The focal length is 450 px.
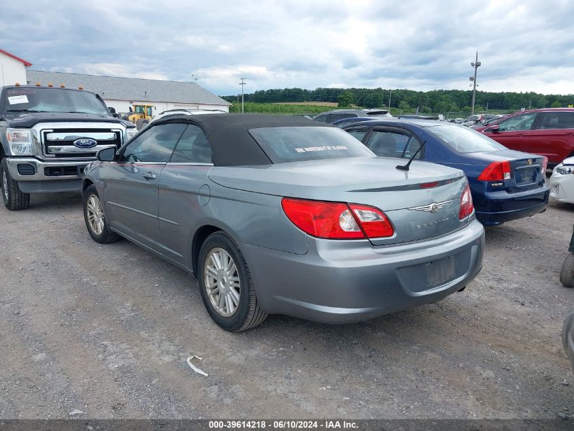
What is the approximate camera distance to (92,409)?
2491 millimetres

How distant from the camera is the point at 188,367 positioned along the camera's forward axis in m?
2.92

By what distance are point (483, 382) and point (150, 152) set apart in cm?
340

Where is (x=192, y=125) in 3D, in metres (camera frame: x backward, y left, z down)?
(-3.89, 0.82, -0.78)

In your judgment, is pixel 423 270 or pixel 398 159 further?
pixel 398 159

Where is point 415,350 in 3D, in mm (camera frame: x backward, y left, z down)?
(-3145, -902, 947)

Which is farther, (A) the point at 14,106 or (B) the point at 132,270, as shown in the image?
(A) the point at 14,106

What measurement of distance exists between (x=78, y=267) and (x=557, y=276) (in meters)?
4.99

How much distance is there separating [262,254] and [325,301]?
20.0 inches

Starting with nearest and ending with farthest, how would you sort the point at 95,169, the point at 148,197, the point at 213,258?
the point at 213,258 → the point at 148,197 → the point at 95,169

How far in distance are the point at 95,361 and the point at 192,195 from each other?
52.8 inches

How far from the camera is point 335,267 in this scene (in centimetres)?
259

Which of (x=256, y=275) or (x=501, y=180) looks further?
(x=501, y=180)

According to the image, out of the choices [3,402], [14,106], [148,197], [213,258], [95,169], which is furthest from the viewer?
[14,106]

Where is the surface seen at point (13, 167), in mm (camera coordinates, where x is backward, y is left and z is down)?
(-6915, 4214, -743)

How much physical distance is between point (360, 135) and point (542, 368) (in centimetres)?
431

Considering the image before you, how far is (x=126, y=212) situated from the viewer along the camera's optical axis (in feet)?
15.0

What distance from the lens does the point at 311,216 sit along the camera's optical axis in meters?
2.66

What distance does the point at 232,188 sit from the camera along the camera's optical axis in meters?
3.14

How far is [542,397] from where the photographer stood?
103 inches

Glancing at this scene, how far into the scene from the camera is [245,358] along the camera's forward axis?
303 centimetres

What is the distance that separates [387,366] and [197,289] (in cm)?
196

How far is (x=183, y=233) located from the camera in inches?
144
